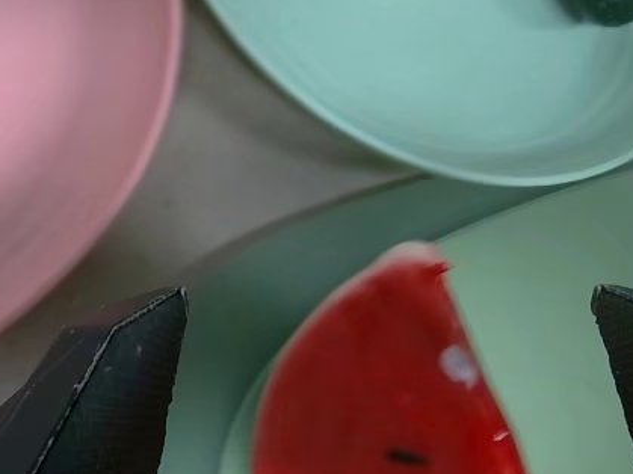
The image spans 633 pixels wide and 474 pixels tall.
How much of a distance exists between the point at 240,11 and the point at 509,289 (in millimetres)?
113

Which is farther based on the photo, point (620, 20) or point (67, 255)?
point (620, 20)

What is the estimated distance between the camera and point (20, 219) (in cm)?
14.8

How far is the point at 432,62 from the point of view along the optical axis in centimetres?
19.4

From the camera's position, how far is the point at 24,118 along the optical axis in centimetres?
15.6

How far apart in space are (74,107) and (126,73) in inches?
0.63

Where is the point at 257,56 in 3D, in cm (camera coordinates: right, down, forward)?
(-1.5, -4.8, 15.9)

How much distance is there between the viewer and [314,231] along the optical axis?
0.558 ft

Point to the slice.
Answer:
(414, 462)

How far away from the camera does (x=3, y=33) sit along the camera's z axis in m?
0.161

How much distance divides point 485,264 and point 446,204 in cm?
2.2

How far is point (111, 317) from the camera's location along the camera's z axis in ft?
0.263

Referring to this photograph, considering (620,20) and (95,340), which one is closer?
(95,340)

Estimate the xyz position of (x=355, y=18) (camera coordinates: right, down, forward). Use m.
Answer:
(0.013, -0.069, 0.190)

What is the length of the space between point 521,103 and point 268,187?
0.299ft

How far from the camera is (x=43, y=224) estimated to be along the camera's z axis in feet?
0.483

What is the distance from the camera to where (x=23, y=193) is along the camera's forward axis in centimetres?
15.0

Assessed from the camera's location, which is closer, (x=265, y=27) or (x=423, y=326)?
(x=423, y=326)
